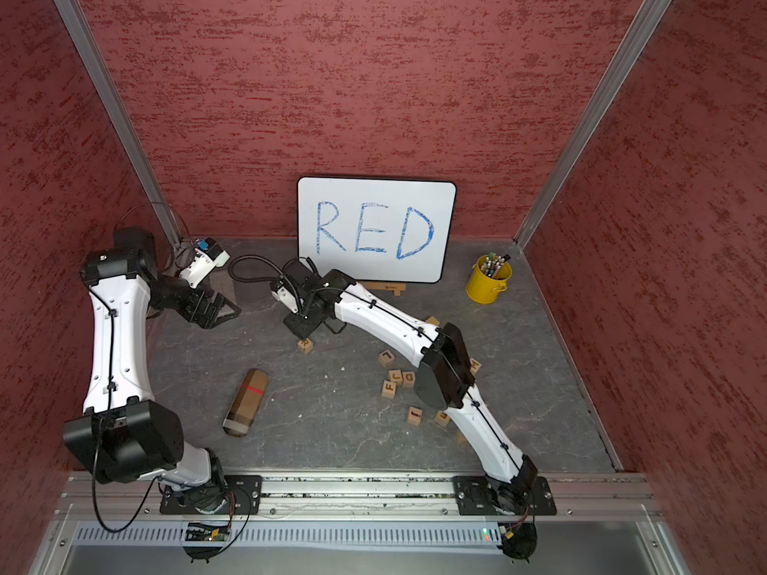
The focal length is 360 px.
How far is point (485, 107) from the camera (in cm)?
91.1
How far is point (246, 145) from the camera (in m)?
0.989
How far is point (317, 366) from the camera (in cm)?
94.5
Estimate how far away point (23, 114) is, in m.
0.653
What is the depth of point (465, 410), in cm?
60.1
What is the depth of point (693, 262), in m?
0.677
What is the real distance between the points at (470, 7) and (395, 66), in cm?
18.0
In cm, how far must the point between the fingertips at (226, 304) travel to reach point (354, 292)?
27.6
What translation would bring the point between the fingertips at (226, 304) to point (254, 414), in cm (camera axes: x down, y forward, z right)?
26.6, 10.1, 3.5
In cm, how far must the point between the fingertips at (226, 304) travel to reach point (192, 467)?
29.6
